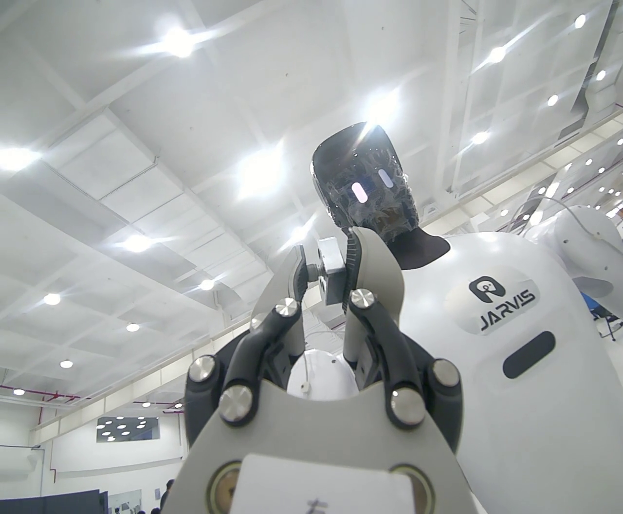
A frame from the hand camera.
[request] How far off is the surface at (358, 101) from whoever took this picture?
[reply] Around 286.4 centimeters.
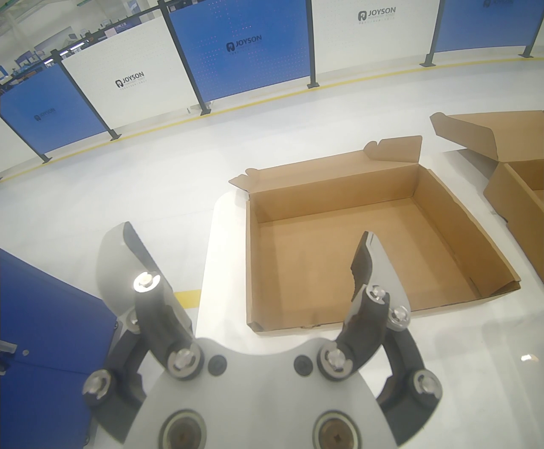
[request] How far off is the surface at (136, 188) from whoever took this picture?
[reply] Around 205.8 centimeters.
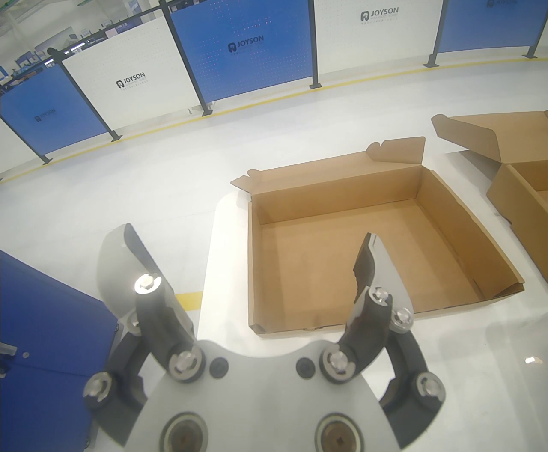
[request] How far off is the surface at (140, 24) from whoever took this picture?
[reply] Around 218.8 centimeters.
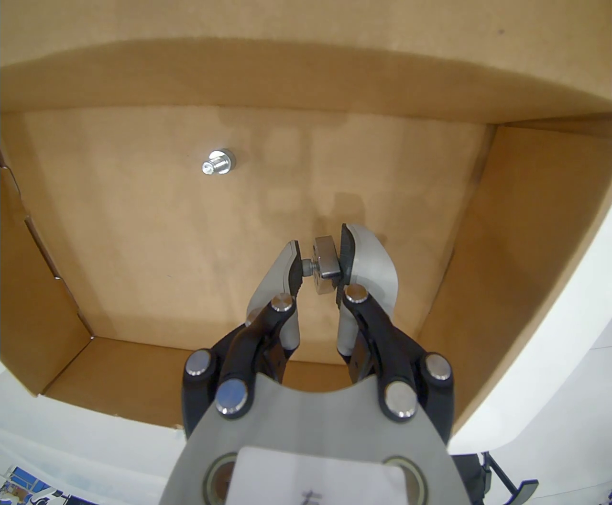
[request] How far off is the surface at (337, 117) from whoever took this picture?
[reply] Around 11.6 centimeters.
